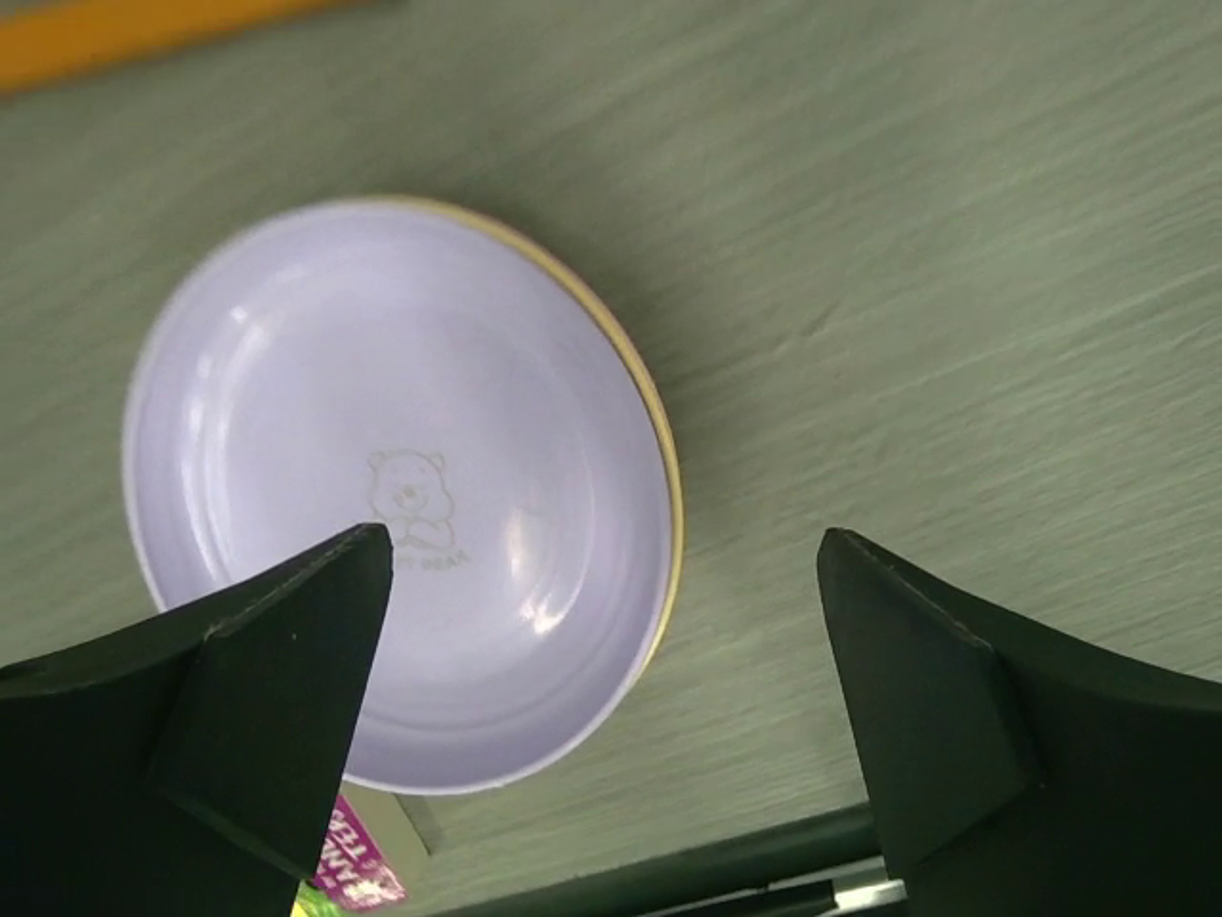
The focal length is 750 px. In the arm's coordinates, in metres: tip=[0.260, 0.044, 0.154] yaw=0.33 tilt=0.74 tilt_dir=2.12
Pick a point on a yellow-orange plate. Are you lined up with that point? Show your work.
Yellow-orange plate: pixel (669, 461)
Where the gripper would land, going straight down: (656, 472)
Error right in the picture ≈ 0.003 m
Error up in the picture ≈ 0.003 m
Picture right, in the arm's axes = (cos(yaw), sin(yaw)) = (cos(0.33), sin(0.33)) = (0.946, 0.324)
Picture up, in the arm's axes = (-sin(yaw), cos(yaw)) = (-0.324, 0.946)
Move = error right × picture right + error up × picture up = 0.003 × (0.946, 0.324) + 0.003 × (-0.324, 0.946) = (0.002, 0.004) m
Target = tip + move = (0.260, 0.044) + (0.002, 0.004) = (0.262, 0.048) m
Distance to move = √(0.002² + 0.004²) = 0.004 m
Lined up (within 0.02 m)? 0.004 < 0.02, so yes
